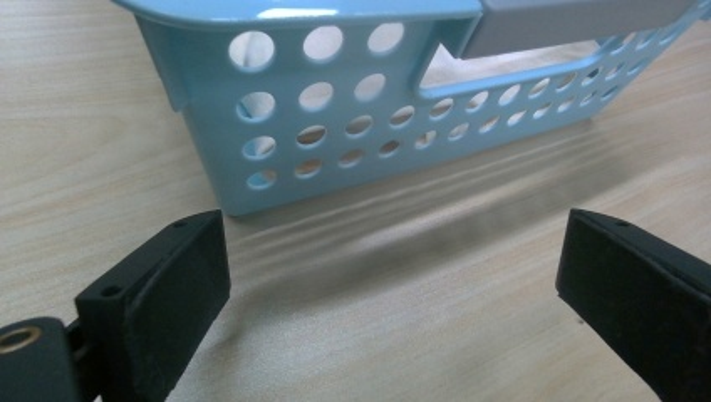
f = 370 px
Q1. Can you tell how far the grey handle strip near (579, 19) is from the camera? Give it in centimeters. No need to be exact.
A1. 9 cm

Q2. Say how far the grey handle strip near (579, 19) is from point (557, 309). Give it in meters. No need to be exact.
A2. 0.10 m

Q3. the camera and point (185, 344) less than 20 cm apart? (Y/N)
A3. Y

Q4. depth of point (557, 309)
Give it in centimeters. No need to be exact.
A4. 13 cm

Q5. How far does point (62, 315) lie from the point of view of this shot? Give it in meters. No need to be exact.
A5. 0.11 m

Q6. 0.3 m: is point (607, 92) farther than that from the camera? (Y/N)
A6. N

